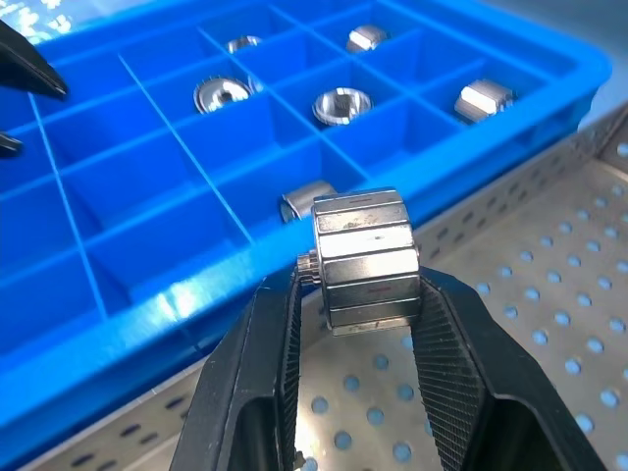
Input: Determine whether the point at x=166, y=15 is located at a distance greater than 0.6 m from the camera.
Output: nope
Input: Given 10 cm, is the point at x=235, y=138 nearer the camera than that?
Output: nope
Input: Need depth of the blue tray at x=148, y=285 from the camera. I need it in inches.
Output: ~7.3 in
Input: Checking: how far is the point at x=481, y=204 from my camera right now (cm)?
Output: ~17.8 cm
